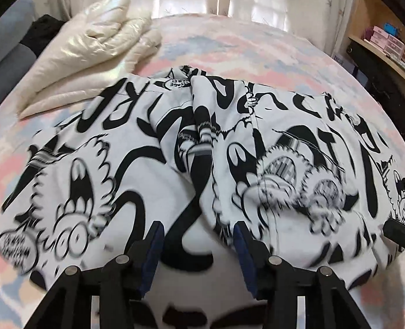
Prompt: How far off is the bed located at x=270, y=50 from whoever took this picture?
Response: It's 49.1 cm away.

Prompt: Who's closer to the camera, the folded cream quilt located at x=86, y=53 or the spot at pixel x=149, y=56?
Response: That's the folded cream quilt located at x=86, y=53.

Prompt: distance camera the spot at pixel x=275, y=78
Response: Around 36.4 cm.

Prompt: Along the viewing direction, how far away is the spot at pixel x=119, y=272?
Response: 6.2 cm from the camera.

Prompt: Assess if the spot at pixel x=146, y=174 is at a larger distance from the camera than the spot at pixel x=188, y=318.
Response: Yep.

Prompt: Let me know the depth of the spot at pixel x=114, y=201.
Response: It's roughly 16.1 cm from the lens.

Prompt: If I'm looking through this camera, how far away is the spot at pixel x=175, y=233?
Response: The camera is 14.9 cm from the spot at pixel x=175, y=233.

